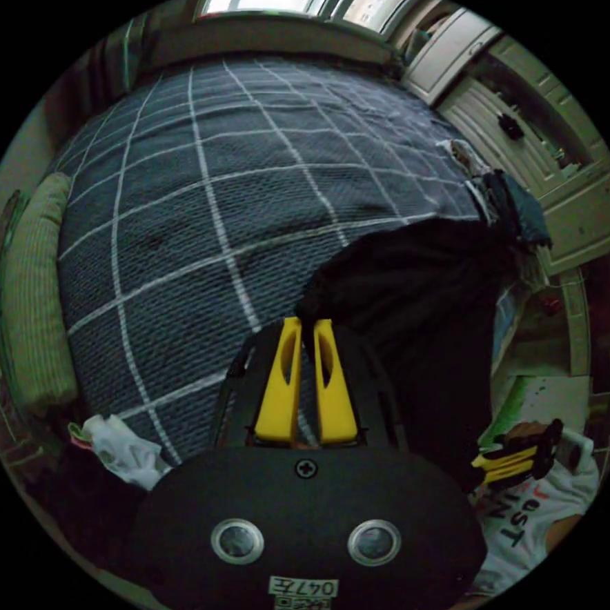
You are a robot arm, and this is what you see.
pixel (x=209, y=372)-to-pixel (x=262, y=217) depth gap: 71 mm
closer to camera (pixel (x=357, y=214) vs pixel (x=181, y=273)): pixel (x=181, y=273)
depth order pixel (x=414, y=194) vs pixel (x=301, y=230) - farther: pixel (x=414, y=194)
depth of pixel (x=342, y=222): 350 mm
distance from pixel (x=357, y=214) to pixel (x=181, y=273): 341 mm
